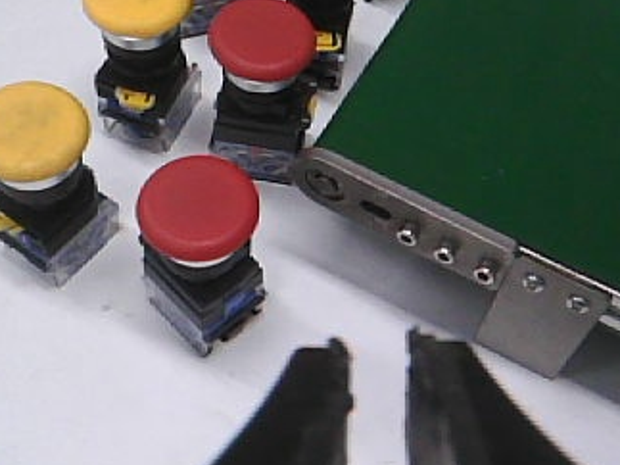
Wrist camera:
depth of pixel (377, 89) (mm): 333
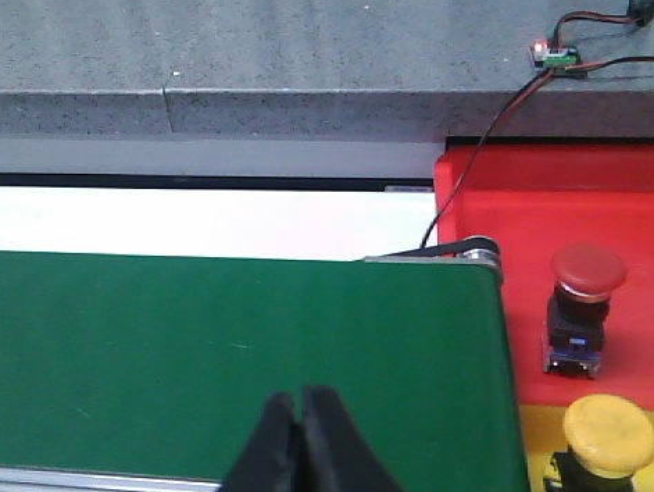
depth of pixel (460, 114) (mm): 520
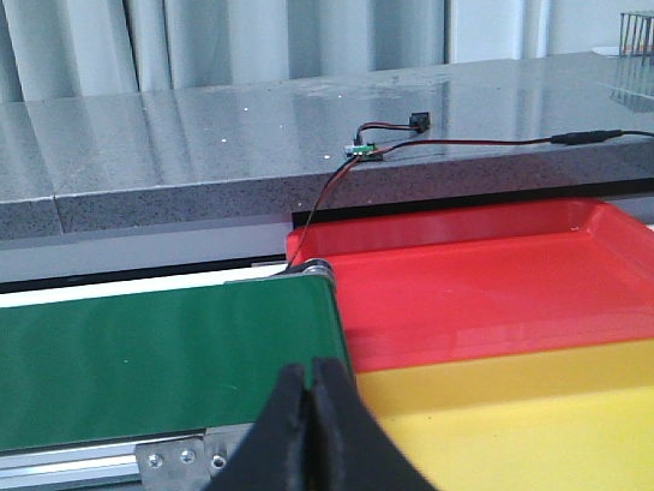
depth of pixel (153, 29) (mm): 1153
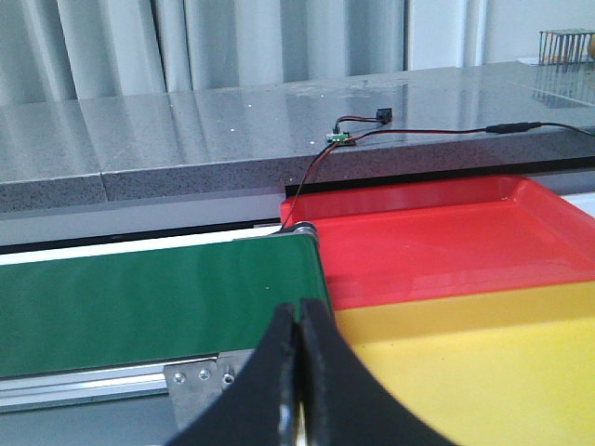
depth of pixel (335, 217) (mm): 603
